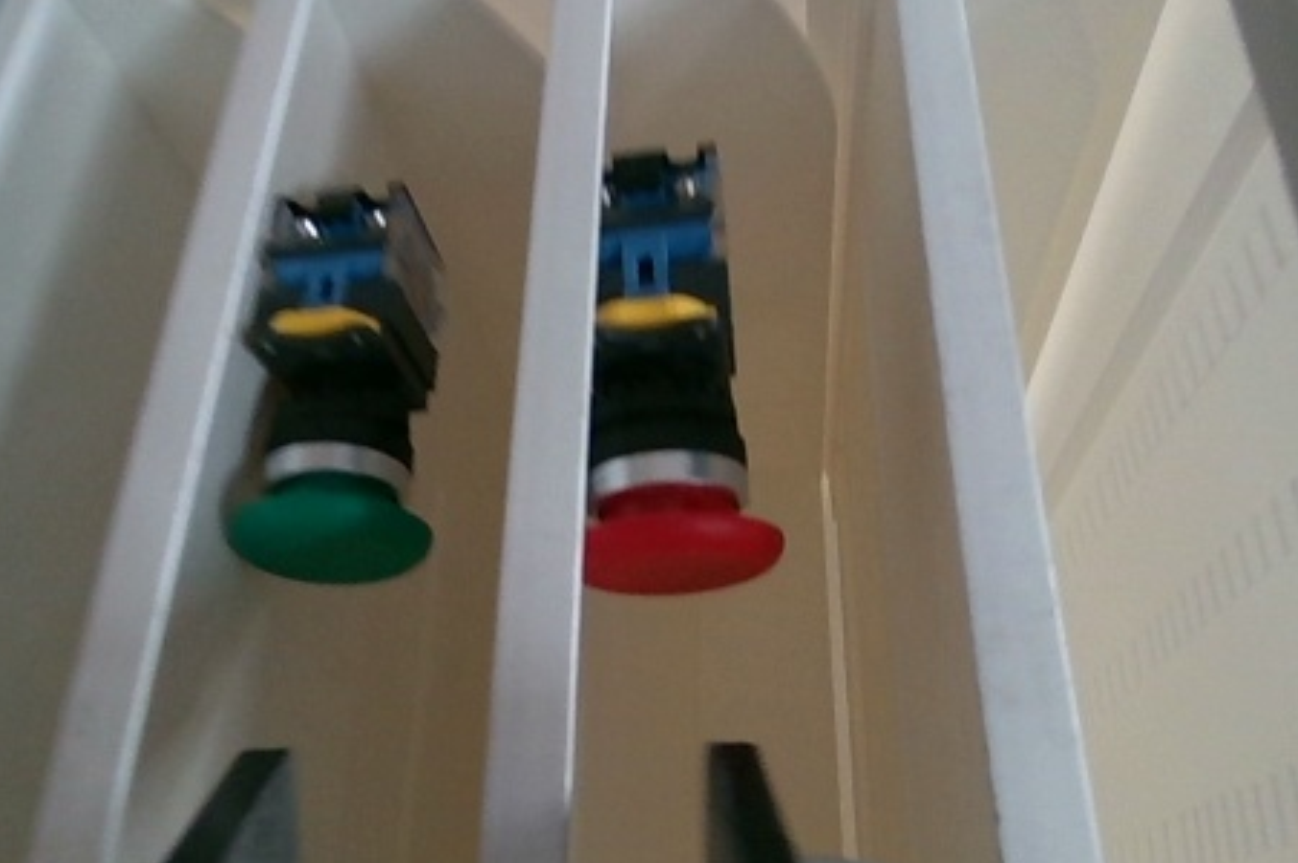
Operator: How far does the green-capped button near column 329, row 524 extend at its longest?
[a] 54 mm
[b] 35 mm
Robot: b
